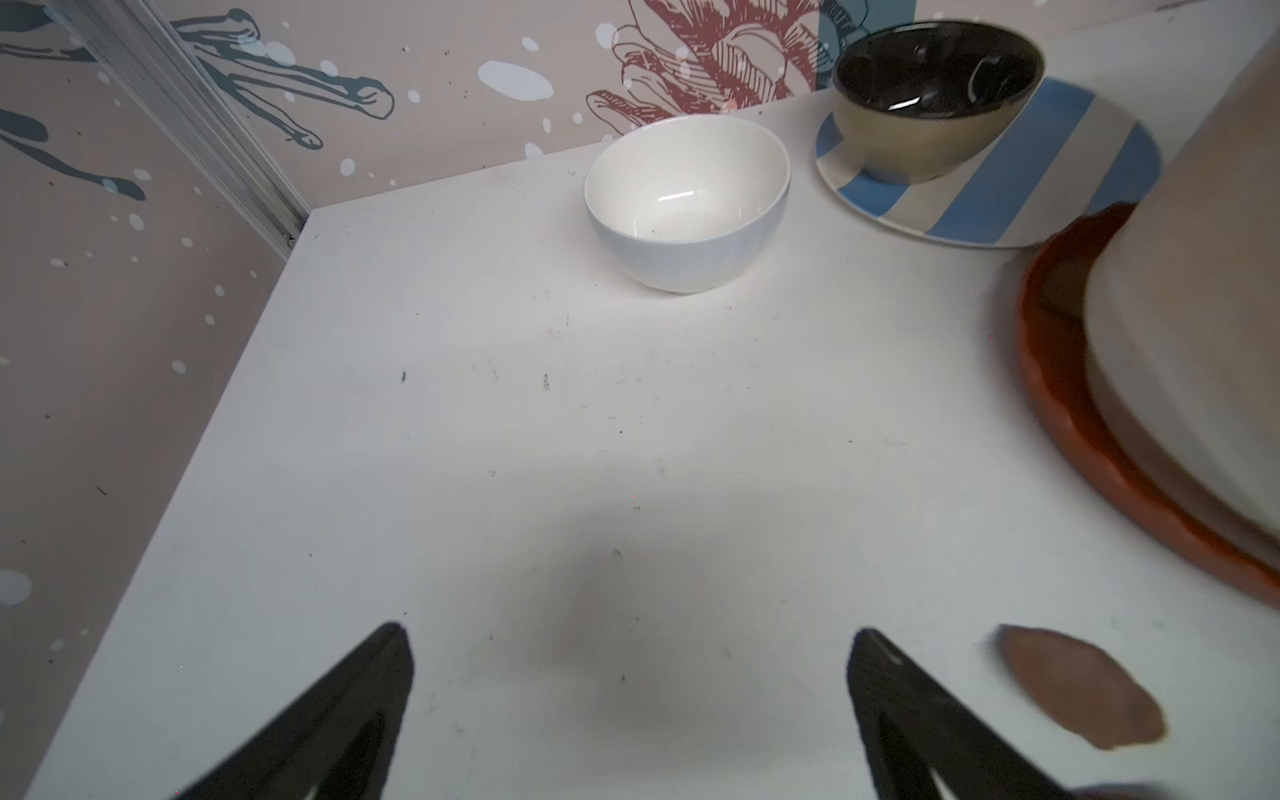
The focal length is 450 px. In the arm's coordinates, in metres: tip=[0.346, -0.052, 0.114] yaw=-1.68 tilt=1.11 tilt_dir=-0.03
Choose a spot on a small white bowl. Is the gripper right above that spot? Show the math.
Small white bowl: at (687, 201)
Spot straight below the gripper: (673, 690)
Offset right in the picture ~ 0.025 m
Offset up in the picture ~ 0.264 m
Picture right, in the arm's axes = (cos(yaw), sin(yaw)) = (cos(-1.68), sin(-1.68)) = (-0.109, -0.994)
Picture up, in the arm's axes = (-sin(yaw), cos(yaw)) = (0.994, -0.109)
Move = offset right * picture right + offset up * picture up = 0.025 * (-0.109, -0.994) + 0.264 * (0.994, -0.109) = (0.260, -0.054) m
Goal = tip + move = (0.346, -0.052) + (0.260, -0.054) = (0.606, -0.106) m
Distance to move = sqrt(0.260**2 + (-0.054)**2) = 0.266 m
Lined up (within 0.02 m)? 0.266 >= 0.02, so no
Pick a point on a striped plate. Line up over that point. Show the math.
Striped plate: at (1040, 188)
Spot straight below the gripper: (673, 690)
Offset right in the picture ~ 0.250 m
Offset up in the picture ~ 0.253 m
Picture right, in the arm's axes = (cos(yaw), sin(yaw)) = (cos(-1.68), sin(-1.68)) = (-0.109, -0.994)
Picture up, in the arm's axes = (-sin(yaw), cos(yaw)) = (0.994, -0.109)
Move = offset right * picture right + offset up * picture up = 0.250 * (-0.109, -0.994) + 0.253 * (0.994, -0.109) = (0.224, -0.276) m
Goal = tip + move = (0.346, -0.052) + (0.224, -0.276) = (0.570, -0.328) m
Distance to move = sqrt(0.224**2 + (-0.276)**2) = 0.355 m
Lined up already (within 0.02 m)? 0.355 >= 0.02, so no
